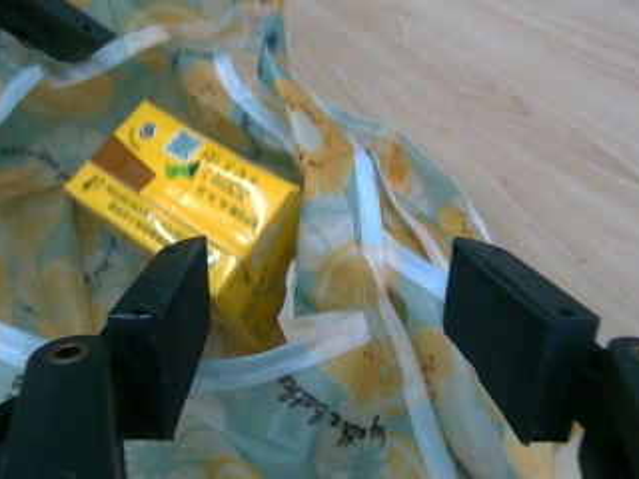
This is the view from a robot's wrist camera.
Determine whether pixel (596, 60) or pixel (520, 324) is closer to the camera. pixel (520, 324)
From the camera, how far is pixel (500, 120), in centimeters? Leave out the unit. 26.9
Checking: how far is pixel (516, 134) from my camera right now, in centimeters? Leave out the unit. 26.5
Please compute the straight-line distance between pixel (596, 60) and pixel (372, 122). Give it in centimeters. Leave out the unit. 15.4
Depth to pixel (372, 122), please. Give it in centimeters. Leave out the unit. 26.1
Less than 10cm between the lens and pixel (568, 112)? no
